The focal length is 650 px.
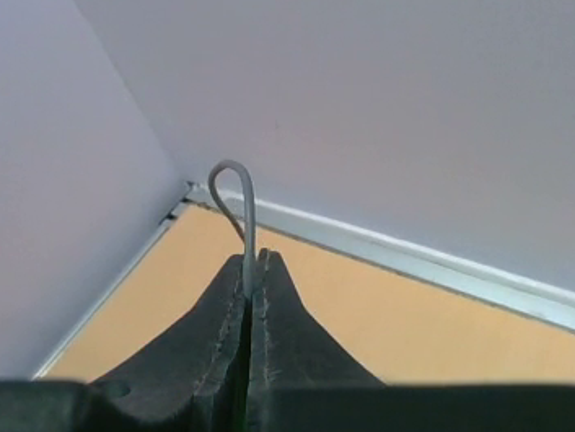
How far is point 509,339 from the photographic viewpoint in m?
0.55

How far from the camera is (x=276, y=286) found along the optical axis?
11.8cm

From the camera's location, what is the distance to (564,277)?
0.55 m

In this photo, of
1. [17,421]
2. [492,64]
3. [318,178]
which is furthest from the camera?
[318,178]

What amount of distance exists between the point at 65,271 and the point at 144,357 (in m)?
0.69

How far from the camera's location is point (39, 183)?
2.246 feet

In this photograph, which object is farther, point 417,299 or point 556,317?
point 417,299

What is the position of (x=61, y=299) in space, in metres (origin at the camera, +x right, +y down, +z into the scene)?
(-0.262, 0.096, 0.745)

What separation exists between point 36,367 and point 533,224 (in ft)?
1.82

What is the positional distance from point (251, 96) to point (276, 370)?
0.55 meters

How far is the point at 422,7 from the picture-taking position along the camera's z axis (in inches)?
16.13

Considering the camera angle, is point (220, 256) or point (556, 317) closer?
point (556, 317)

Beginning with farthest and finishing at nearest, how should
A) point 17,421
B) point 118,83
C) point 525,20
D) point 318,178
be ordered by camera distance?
point 118,83 → point 318,178 → point 525,20 → point 17,421

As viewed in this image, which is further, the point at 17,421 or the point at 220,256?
the point at 220,256

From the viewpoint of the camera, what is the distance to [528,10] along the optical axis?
1.208ft

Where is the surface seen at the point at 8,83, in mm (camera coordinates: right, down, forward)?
(-278, -132, 630)

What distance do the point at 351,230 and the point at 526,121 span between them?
288mm

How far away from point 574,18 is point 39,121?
20.56 inches

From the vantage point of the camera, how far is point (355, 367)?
8.3cm

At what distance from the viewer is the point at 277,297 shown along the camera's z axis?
11.1cm

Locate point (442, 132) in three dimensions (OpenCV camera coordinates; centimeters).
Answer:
(12.0, -6.5, 49.7)

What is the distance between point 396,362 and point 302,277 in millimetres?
140

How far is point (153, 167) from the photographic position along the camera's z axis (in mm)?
803
